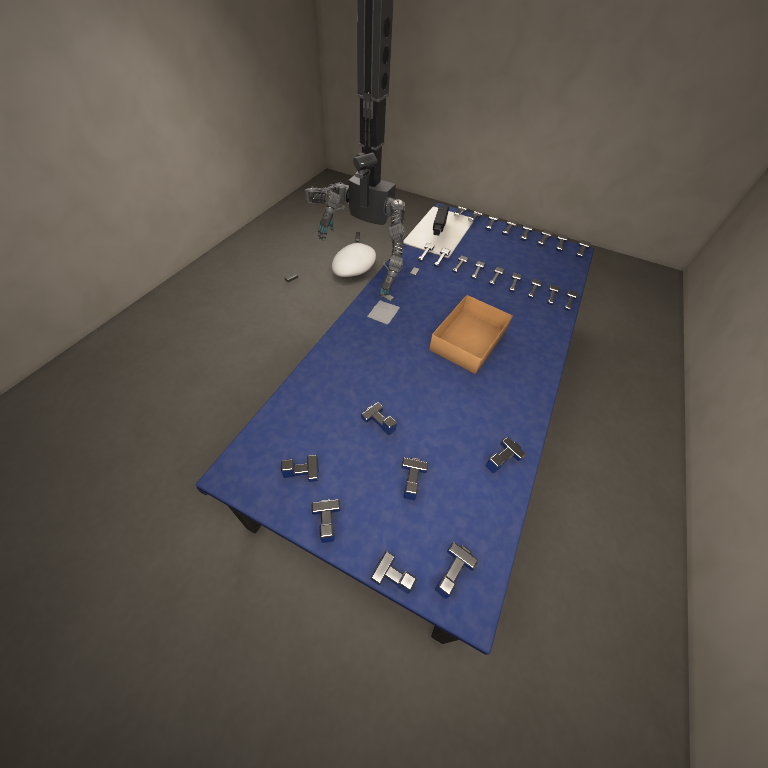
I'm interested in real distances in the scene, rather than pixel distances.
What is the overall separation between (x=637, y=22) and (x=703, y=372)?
313.1cm

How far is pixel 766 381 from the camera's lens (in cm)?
240.9

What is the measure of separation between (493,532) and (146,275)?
3854mm

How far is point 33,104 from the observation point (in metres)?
2.442

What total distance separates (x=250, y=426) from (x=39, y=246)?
2381 millimetres

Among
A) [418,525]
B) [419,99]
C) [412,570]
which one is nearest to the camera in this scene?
[412,570]

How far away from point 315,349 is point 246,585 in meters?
1.479

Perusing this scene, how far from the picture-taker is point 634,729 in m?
1.910

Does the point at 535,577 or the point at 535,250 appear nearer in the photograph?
the point at 535,577

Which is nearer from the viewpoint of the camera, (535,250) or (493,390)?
(493,390)

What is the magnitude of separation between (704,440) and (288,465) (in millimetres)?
3020

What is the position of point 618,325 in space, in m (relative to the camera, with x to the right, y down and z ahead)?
(2.407, -0.600, 3.799)

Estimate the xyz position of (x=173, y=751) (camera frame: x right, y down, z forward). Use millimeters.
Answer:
(-1009, 1761, 1774)

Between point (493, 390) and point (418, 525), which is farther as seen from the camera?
point (493, 390)

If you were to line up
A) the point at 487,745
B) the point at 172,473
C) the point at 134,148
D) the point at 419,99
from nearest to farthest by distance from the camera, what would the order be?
the point at 487,745
the point at 172,473
the point at 134,148
the point at 419,99

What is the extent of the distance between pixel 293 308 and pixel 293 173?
8.122 ft

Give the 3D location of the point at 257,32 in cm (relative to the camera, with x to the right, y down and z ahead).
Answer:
(-126.6, -351.7, 370.4)

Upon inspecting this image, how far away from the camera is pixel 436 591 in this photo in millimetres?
1538

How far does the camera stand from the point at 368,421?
2032 millimetres

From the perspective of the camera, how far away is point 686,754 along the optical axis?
186.3 cm

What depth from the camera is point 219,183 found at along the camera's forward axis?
3.990m

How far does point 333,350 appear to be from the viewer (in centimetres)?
234.1

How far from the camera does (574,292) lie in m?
2.788
